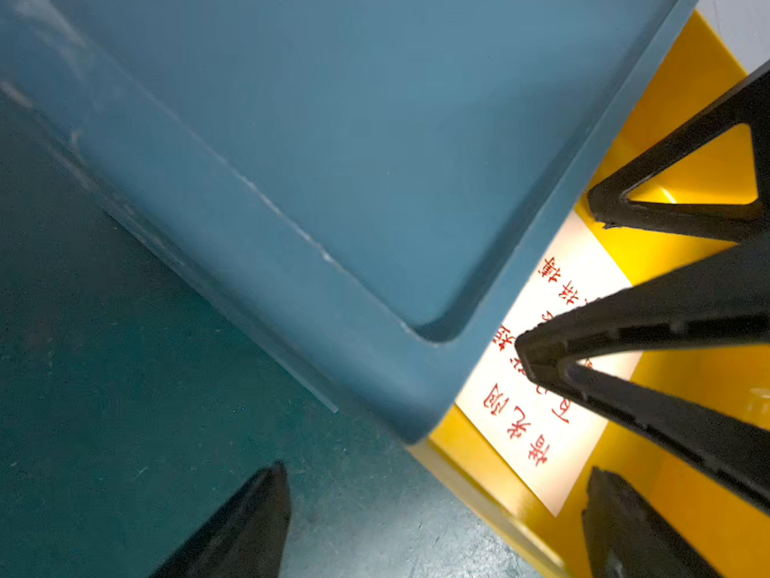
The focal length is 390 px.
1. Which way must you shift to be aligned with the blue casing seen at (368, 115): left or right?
Looks like left.
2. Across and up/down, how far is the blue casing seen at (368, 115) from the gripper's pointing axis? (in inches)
Shift 0.6 in left and 3.1 in up.
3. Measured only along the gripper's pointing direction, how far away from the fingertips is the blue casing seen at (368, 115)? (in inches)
1.0 in along the approach axis.
